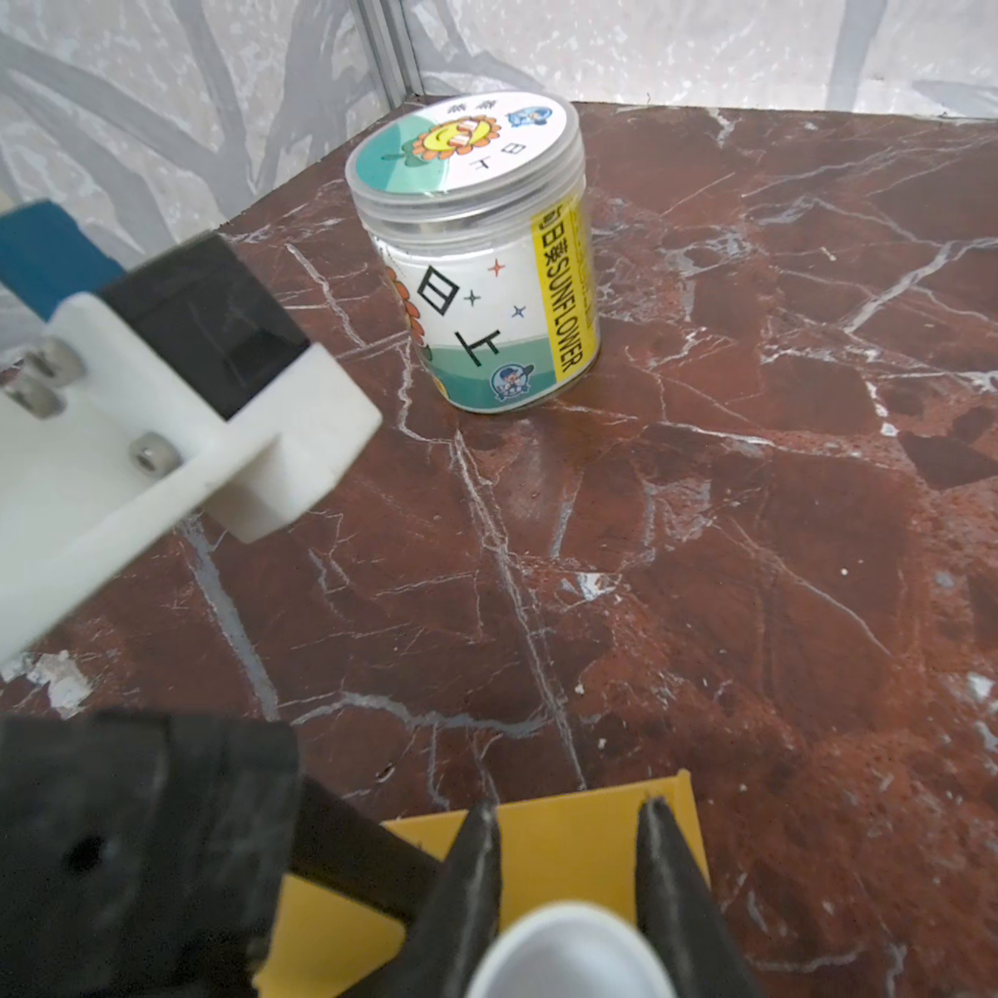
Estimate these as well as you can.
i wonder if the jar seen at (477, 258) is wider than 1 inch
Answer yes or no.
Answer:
Yes.
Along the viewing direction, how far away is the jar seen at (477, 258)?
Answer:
18.8 centimetres.
